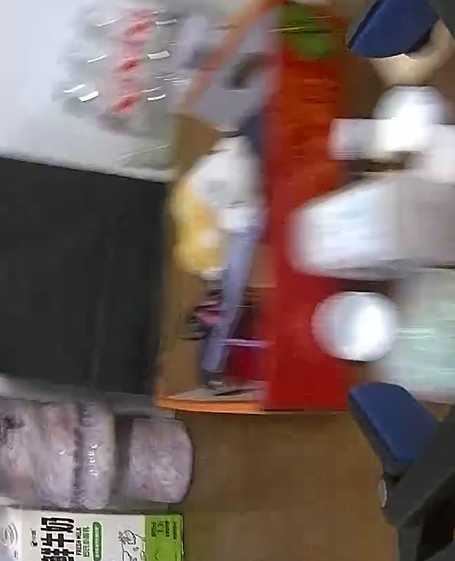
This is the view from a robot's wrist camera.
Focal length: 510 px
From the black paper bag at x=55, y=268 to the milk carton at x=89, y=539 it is 319 mm.
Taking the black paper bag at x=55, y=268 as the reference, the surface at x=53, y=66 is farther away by 121 mm.
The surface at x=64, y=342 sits 542 mm from the camera.
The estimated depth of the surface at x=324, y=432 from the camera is 349 mm.
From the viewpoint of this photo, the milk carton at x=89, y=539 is 532 mm away.
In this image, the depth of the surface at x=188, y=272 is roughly 513 mm.
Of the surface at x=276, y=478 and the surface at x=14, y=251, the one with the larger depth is the surface at x=14, y=251.
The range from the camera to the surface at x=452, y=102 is 264 mm.
